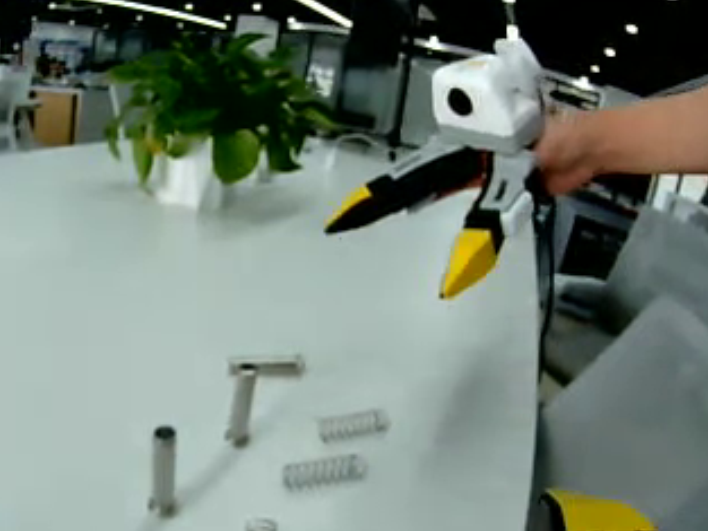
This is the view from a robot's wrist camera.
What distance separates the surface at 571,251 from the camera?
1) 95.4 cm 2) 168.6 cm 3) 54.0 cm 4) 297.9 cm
4)

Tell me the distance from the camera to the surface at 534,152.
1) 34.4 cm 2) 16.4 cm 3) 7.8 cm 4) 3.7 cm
1)

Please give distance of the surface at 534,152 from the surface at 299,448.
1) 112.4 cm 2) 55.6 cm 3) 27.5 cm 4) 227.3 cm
3)

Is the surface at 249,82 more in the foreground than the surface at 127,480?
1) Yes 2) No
2)

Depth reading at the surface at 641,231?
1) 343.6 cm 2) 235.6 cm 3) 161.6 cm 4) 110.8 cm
3)

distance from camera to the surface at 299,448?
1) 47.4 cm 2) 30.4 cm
2)

